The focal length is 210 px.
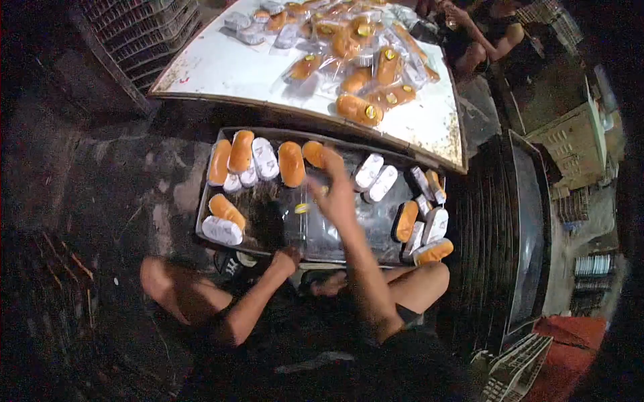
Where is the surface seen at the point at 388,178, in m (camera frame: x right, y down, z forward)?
(0.235, -0.092, 0.655)

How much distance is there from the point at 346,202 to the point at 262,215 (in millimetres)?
368

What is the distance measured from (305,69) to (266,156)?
0.31m

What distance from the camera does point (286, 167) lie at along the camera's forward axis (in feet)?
2.04

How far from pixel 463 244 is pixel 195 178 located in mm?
1198

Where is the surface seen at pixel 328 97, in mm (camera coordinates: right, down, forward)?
(31, -333, 568)

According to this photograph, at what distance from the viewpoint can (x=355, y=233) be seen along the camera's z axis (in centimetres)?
33.6

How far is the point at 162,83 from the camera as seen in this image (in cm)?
50.4

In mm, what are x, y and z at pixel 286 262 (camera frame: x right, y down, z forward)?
(-77, 138, 489)

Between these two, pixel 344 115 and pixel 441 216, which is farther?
pixel 441 216

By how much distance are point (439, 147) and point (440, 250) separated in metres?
0.35

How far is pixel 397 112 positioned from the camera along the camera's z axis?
0.60 m

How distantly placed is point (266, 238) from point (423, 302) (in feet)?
1.65

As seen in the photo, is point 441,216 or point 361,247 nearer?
point 361,247

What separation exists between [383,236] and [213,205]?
1.832ft

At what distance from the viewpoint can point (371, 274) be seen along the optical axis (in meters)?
0.33

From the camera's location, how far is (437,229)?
61.1cm

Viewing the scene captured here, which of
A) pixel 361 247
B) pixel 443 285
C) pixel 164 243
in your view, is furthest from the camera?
pixel 164 243

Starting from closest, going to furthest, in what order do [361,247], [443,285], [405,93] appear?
[361,247]
[443,285]
[405,93]

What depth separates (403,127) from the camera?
1.976ft

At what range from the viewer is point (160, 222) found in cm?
70.5

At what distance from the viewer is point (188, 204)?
0.72 m
